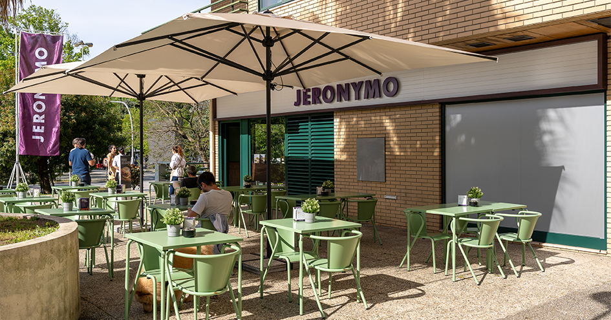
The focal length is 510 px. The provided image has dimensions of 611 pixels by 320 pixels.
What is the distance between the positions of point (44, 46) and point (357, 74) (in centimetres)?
885

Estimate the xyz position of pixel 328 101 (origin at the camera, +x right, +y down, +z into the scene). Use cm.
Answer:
(55, -144, 1247)

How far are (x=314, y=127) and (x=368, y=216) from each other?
16.5 feet

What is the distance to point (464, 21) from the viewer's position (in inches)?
347

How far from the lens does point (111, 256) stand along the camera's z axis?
21.3 ft

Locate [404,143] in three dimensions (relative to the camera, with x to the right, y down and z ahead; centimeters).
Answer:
(209, -34, 1080)

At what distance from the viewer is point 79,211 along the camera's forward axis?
22.4ft

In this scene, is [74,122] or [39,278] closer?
[39,278]

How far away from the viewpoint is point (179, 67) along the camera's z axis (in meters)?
7.55

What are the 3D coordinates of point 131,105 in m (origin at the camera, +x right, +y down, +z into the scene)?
(-16.03, -5.06, 47.09)

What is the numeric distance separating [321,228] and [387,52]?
2578mm

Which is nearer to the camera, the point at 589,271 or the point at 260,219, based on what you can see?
the point at 589,271

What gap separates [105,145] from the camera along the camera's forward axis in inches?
789

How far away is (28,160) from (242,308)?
593 inches

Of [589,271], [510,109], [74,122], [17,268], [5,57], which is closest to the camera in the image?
[17,268]

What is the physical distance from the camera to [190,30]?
5543 mm

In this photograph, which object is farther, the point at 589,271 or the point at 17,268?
the point at 589,271

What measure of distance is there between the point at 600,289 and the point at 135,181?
1828cm

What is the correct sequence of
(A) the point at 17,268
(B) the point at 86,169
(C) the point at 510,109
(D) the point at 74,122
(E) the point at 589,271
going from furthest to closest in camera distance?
1. (D) the point at 74,122
2. (B) the point at 86,169
3. (C) the point at 510,109
4. (E) the point at 589,271
5. (A) the point at 17,268

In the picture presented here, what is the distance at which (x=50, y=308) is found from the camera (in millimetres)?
4309

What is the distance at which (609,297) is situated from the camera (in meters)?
5.75

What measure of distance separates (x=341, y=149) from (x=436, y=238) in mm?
5624

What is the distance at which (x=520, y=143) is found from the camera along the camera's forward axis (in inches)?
359
